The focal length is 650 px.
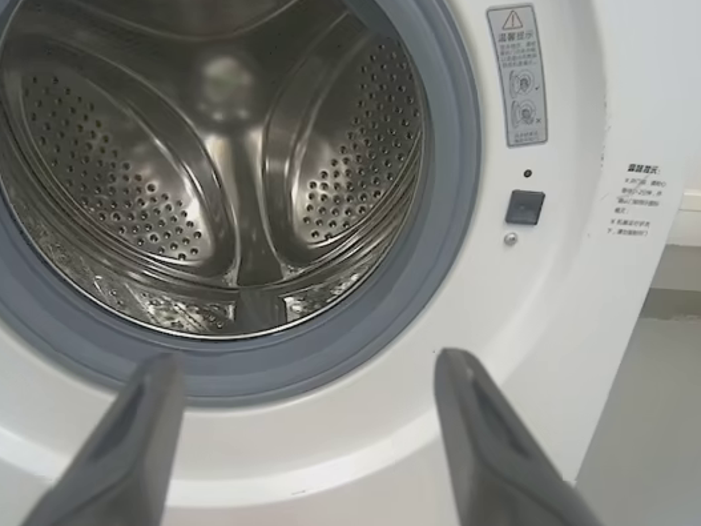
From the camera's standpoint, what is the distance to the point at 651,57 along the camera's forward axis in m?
0.36

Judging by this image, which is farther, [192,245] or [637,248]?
[192,245]

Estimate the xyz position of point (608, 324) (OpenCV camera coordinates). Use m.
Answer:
(0.169, 0.041, 0.436)

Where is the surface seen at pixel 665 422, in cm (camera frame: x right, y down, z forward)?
(48.0, 24.5, 101.5)

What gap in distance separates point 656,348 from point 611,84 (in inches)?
38.23

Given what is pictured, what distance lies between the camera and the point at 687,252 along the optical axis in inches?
60.62

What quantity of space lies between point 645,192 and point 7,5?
1.214 feet

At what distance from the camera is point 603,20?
1.147 ft

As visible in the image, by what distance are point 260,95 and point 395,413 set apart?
1.236 feet

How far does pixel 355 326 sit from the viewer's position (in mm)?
434

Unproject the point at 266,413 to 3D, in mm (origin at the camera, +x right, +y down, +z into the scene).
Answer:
(-59, 107, 456)

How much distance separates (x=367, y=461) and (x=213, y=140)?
0.40m

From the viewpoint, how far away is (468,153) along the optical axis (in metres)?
0.39

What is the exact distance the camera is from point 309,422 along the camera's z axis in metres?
0.46

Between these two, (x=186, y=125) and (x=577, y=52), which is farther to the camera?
(x=186, y=125)

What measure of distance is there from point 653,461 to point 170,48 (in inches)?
32.70

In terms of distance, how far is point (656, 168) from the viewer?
39.1 centimetres

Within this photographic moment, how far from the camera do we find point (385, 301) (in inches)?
16.80

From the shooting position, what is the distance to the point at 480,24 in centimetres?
35.7

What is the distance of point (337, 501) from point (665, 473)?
62.5cm
